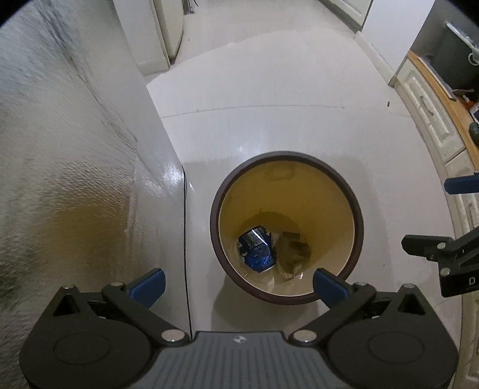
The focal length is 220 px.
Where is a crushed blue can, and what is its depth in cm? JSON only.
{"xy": [255, 243], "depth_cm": 54.0}
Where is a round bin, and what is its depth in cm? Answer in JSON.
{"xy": [278, 191], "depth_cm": 48.8}
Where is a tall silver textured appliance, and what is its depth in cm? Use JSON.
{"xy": [92, 182], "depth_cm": 16.4}
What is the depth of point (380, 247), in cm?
58.8
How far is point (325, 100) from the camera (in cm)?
74.3
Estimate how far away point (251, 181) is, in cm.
40.6
